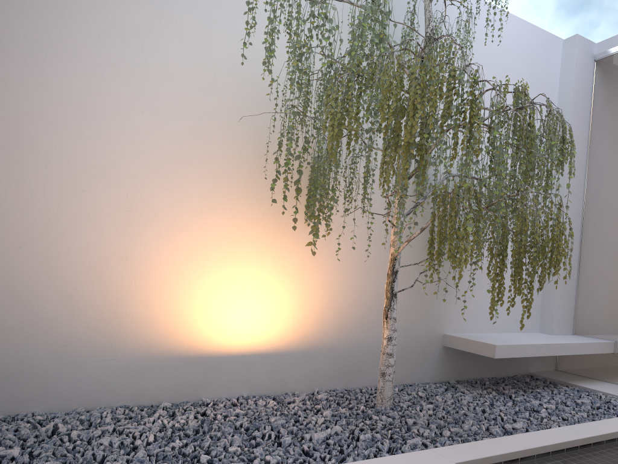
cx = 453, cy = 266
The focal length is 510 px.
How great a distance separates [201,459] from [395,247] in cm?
170

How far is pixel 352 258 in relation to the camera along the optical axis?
12.6ft

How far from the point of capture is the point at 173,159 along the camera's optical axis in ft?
10.3

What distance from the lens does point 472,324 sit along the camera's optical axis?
4.56m

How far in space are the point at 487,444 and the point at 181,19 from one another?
10.3ft

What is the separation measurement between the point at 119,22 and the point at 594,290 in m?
4.22

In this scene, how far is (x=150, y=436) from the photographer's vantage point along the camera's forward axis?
2493mm

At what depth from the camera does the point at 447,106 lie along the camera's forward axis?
7.76 feet

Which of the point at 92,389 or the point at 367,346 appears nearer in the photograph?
the point at 92,389

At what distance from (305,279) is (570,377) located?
8.76 ft

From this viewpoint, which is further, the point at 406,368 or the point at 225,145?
the point at 406,368

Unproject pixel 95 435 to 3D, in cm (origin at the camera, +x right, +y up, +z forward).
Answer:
(-172, -82, 248)

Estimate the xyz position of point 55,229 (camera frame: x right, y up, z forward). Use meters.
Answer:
(-2.20, 0.20, 2.81)

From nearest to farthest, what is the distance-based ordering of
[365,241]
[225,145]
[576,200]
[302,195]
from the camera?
1. [225,145]
2. [302,195]
3. [365,241]
4. [576,200]

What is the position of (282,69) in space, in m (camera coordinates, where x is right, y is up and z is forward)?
(-1.20, 1.36, 3.51)

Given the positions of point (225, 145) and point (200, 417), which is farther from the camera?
point (225, 145)

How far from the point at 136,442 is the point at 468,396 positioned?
7.19ft

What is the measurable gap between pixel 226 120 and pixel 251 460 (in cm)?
216

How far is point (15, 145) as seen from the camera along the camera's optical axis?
270cm

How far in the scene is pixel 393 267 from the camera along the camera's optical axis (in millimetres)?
3444

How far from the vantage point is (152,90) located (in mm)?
3060

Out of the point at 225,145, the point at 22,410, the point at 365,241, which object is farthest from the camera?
the point at 365,241

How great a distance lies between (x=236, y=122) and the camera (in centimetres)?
335
